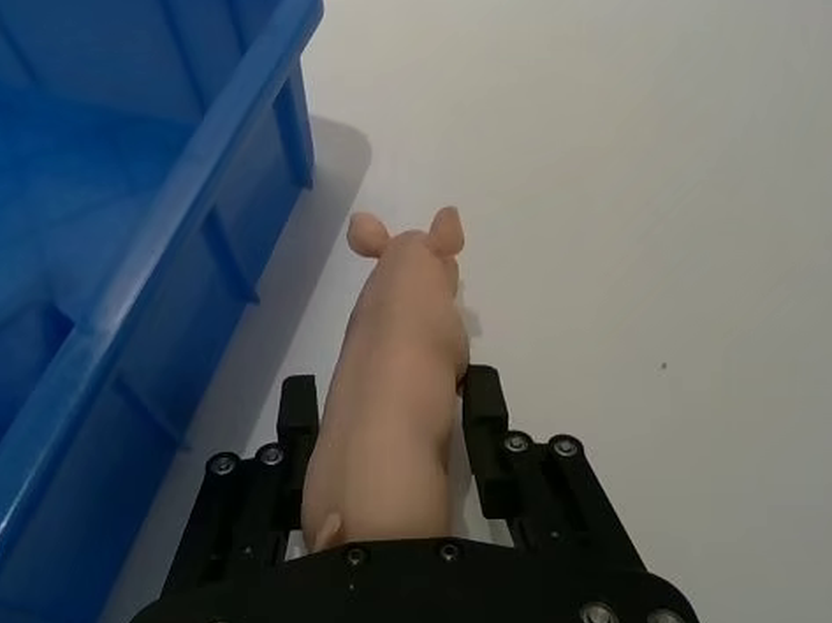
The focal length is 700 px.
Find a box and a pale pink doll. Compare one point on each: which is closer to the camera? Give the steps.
Box: pixel (76, 152), depth ≈ 25.4 cm
Pale pink doll: pixel (400, 363), depth ≈ 15.6 cm
Compare the depths: 15.6 < 25.4
Closer: pale pink doll
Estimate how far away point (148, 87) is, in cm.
24.9
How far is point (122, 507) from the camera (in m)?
0.165
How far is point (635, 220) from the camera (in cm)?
22.9
